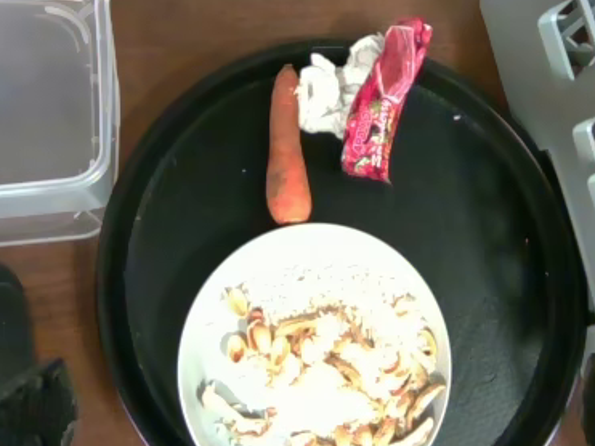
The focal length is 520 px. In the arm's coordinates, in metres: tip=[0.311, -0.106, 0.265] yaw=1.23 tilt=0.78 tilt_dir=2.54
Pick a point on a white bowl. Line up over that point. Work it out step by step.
White bowl: at (303, 246)
Spot straight below the gripper: (227, 364)
Error right in the image ≈ 0.047 m
Error up in the image ≈ 0.080 m
Image right, in the arm's axes = (cos(yaw), sin(yaw)) = (cos(1.23), sin(1.23)) = (0.334, 0.942)
Image up, in the arm's axes = (-sin(yaw), cos(yaw)) = (-0.942, 0.334)
Move = error right × image right + error up × image up = 0.047 × (0.334, 0.942) + 0.080 × (-0.942, 0.334) = (-0.060, 0.071) m
New position = tip + move = (0.311, -0.106) + (-0.060, 0.071) = (0.251, -0.035) m
Distance to move = √((-0.060)² + 0.071²) = 0.093 m
Lined up to begin with (within 0.02 m)? 0.093 ≥ 0.02, so no
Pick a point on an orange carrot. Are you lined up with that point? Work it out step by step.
Orange carrot: at (289, 201)
Spot straight below the gripper: (227, 364)
Error right in the image ≈ 0.033 m
Error up in the image ≈ 0.109 m
Image right, in the arm's axes = (cos(yaw), sin(yaw)) = (cos(1.23), sin(1.23)) = (0.334, 0.942)
Image up, in the arm's axes = (-sin(yaw), cos(yaw)) = (-0.942, 0.334)
Move = error right × image right + error up × image up = 0.033 × (0.334, 0.942) + 0.109 × (-0.942, 0.334) = (-0.092, 0.067) m
New position = tip + move = (0.311, -0.106) + (-0.092, 0.067) = (0.219, -0.039) m
Distance to move = √((-0.092)² + 0.067²) = 0.114 m
Lined up (within 0.02 m)? 0.114 ≥ 0.02, so no
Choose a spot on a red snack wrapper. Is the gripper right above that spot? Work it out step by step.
Red snack wrapper: at (379, 103)
Spot straight below the gripper: (227, 364)
Error right in the image ≈ 0.098 m
Error up in the image ≈ 0.191 m
Image right, in the arm's axes = (cos(yaw), sin(yaw)) = (cos(1.23), sin(1.23)) = (0.334, 0.942)
Image up, in the arm's axes = (-sin(yaw), cos(yaw)) = (-0.942, 0.334)
Move = error right × image right + error up × image up = 0.098 × (0.334, 0.942) + 0.191 × (-0.942, 0.334) = (-0.147, 0.156) m
New position = tip + move = (0.311, -0.106) + (-0.147, 0.156) = (0.164, 0.050) m
Distance to move = √((-0.147)² + 0.156²) = 0.214 m
Lined up (within 0.02 m)? 0.214 ≥ 0.02, so no
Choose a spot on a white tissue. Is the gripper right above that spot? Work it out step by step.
White tissue: at (327, 85)
Spot straight below the gripper: (227, 364)
Error right in the image ≈ 0.060 m
Error up in the image ≈ 0.204 m
Image right, in the arm's axes = (cos(yaw), sin(yaw)) = (cos(1.23), sin(1.23)) = (0.334, 0.942)
Image up, in the arm's axes = (-sin(yaw), cos(yaw)) = (-0.942, 0.334)
Move = error right × image right + error up × image up = 0.060 × (0.334, 0.942) + 0.204 × (-0.942, 0.334) = (-0.172, 0.125) m
New position = tip + move = (0.311, -0.106) + (-0.172, 0.125) = (0.139, 0.019) m
Distance to move = √((-0.172)² + 0.125²) = 0.213 m
Lined up (within 0.02 m)? 0.213 ≥ 0.02, so no
